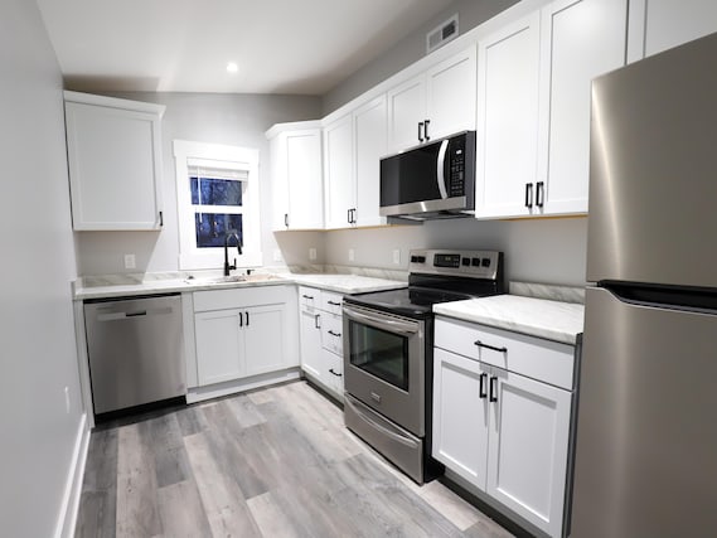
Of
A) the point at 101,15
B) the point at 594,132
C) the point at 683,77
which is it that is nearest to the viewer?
the point at 683,77

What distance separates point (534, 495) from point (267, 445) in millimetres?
1554

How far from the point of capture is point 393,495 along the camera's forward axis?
185 cm

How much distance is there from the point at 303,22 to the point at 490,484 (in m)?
2.90

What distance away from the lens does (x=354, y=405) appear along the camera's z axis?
2.40m

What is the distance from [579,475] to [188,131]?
12.2 feet

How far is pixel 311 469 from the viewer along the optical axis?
6.78 ft

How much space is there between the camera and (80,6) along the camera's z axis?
2.03 meters

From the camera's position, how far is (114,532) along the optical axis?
163 centimetres

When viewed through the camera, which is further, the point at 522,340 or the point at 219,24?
the point at 219,24

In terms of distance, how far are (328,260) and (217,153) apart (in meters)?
1.54

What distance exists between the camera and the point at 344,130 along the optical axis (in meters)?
3.02

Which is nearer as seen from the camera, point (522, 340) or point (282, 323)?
point (522, 340)

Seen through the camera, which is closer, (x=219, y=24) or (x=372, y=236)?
(x=219, y=24)

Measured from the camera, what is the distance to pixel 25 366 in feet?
4.01

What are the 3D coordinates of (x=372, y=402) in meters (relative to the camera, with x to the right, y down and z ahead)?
(0.08, 0.81, 2.21)

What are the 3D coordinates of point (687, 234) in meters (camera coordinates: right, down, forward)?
(0.81, -0.08, 0.90)

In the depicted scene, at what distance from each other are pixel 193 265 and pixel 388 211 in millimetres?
2057

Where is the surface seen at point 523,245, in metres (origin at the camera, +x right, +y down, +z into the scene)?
(0.93, -0.14, 2.06)

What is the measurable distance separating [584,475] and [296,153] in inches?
123

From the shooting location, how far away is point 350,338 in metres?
2.41

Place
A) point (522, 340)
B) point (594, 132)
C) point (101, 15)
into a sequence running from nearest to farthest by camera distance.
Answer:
1. point (594, 132)
2. point (522, 340)
3. point (101, 15)

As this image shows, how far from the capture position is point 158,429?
255cm
